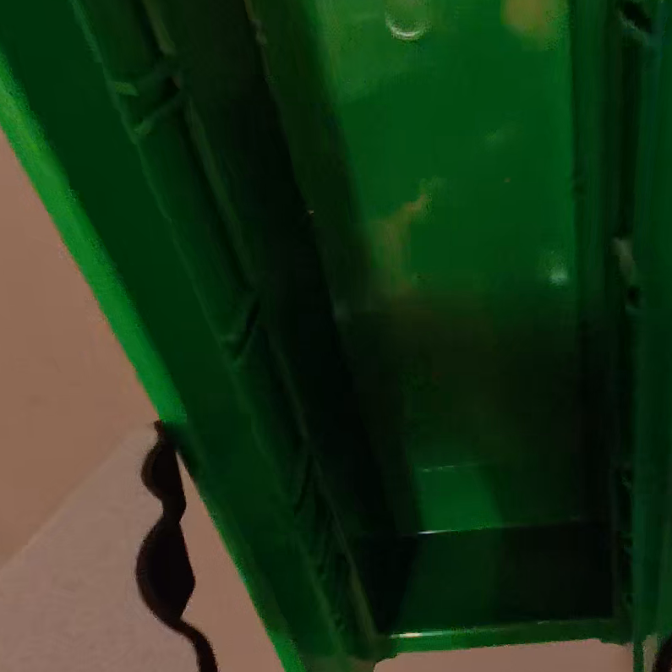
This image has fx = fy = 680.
The camera is separated from the spot at (229, 409) by 14.5 cm.
The z-distance from the camera to the spot at (455, 98) is 16.5 cm.
In the comparison between the spot at (462, 10) and the spot at (91, 400), the closer to the camera is the spot at (462, 10).
The spot at (555, 207) has a depth from the camera of 16.9 cm.
Looking at the spot at (49, 255) and the spot at (19, 636), the one further back is the spot at (49, 255).
A straight line from the spot at (91, 400) to the spot at (455, 98) would be 20.1 cm long.
The spot at (229, 409) lies at a distance from the spot at (462, 10) of about 9.6 cm.
